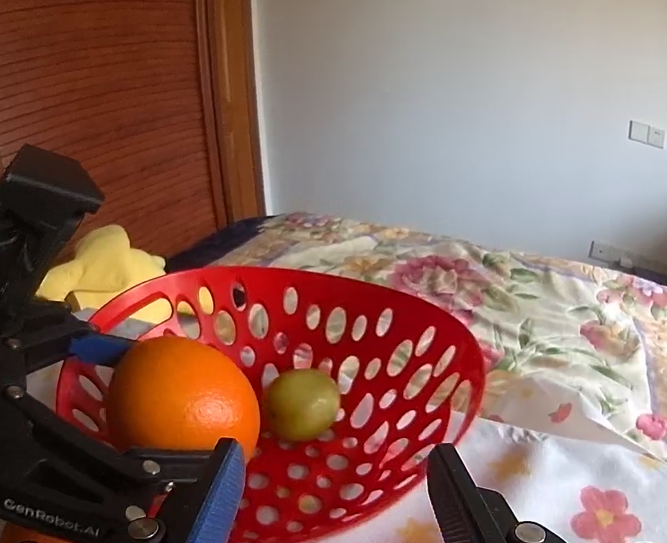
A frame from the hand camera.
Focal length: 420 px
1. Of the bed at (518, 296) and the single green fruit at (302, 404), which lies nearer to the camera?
The single green fruit is the nearer one.
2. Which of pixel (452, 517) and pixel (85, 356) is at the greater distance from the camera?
I think pixel (85, 356).
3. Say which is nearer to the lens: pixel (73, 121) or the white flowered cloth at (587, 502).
It looks like the white flowered cloth at (587, 502) is nearer.
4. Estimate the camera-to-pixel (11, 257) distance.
Maybe 9.1 centimeters.
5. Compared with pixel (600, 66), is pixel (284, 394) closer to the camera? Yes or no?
yes
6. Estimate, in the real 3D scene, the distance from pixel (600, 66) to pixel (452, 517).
Roughly 196.4 centimeters in a straight line.
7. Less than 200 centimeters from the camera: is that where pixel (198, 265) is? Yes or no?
yes
